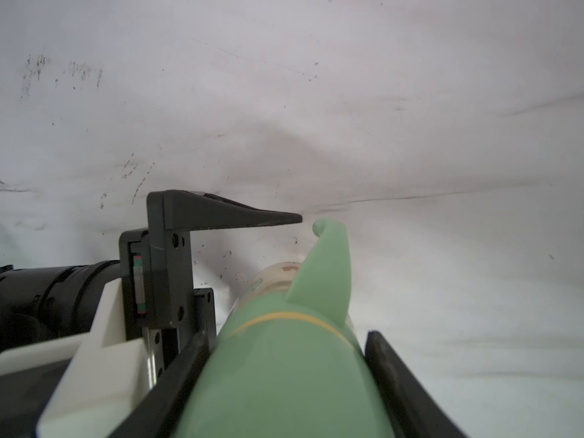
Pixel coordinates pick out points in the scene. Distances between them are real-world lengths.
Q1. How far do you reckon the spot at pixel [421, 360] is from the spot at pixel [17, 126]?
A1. 50.8 centimeters

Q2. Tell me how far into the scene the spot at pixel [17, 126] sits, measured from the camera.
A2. 29.6 centimeters

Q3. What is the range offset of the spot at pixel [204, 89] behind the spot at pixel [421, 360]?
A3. 3.7 centimeters

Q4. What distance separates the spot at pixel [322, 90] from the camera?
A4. 21.0 centimeters

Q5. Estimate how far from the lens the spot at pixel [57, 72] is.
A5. 28.0 centimeters

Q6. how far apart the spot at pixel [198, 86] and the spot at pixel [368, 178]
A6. 18.4 centimeters

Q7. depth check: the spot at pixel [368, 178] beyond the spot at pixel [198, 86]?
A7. No

